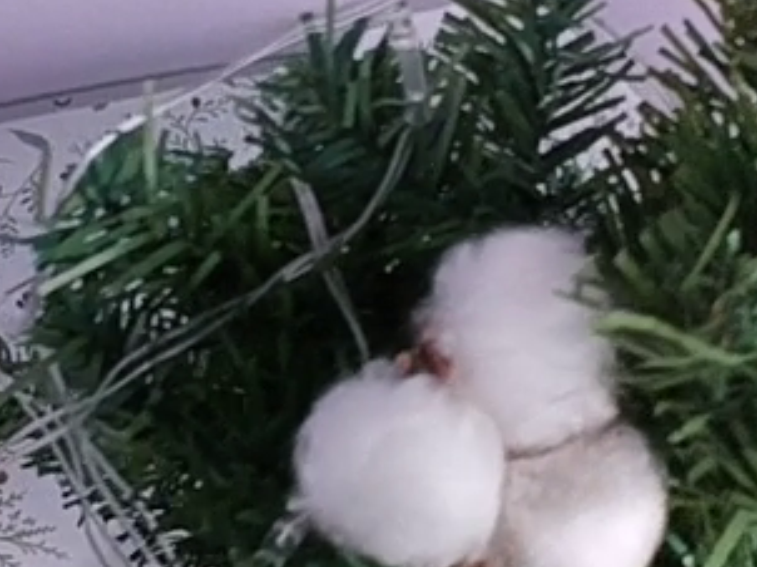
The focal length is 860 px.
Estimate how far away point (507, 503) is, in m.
0.114
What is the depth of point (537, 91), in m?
0.159
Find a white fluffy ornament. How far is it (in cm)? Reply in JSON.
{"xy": [397, 460], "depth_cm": 10.5}
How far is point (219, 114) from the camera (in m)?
0.612
